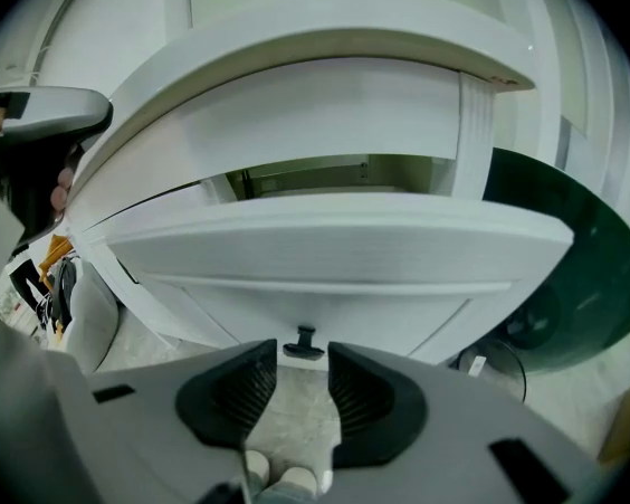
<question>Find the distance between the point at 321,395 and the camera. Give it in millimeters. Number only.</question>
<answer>472</answer>
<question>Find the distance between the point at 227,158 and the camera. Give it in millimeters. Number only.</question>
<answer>151</answer>
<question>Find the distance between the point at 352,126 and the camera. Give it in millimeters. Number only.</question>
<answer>131</answer>
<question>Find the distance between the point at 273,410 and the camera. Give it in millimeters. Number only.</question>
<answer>436</answer>
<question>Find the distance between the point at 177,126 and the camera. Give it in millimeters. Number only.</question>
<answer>126</answer>
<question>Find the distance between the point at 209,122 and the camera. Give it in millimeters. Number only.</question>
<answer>128</answer>
